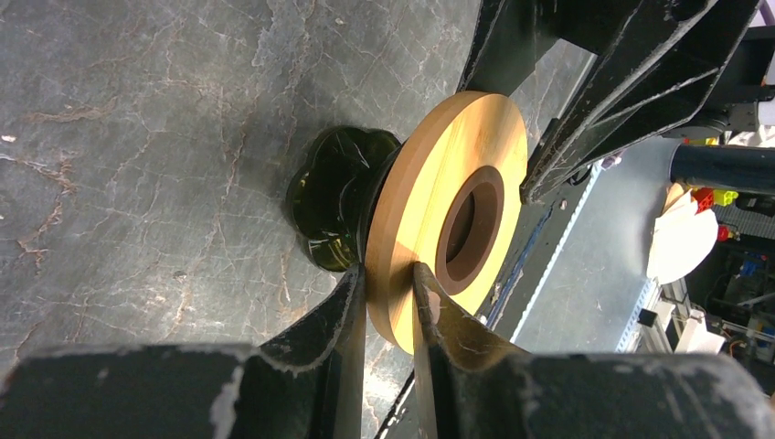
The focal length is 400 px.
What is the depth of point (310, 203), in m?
0.242
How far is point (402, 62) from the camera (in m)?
0.266
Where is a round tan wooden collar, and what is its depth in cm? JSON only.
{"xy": [448, 203], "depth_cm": 15.3}
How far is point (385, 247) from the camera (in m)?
0.134
